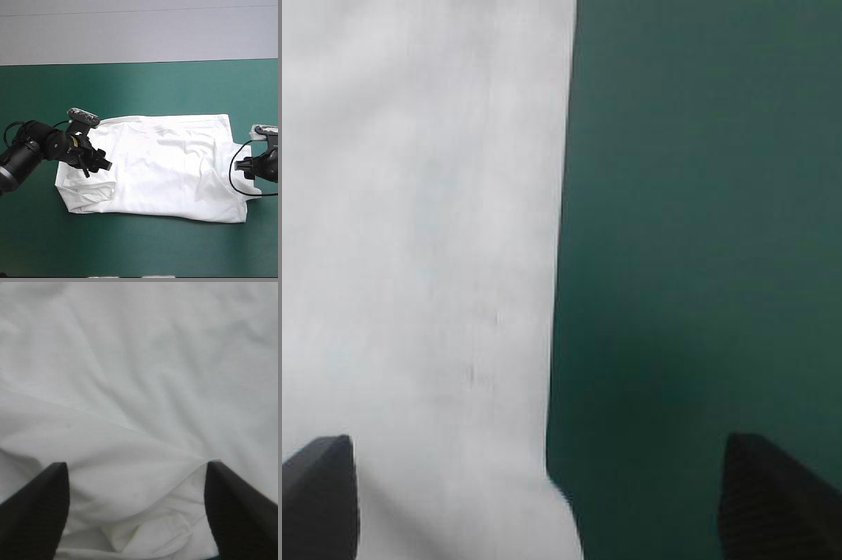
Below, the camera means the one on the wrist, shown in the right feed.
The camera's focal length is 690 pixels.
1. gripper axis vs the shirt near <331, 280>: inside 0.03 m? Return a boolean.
false
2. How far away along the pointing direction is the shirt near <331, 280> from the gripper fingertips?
approximately 7.4 cm
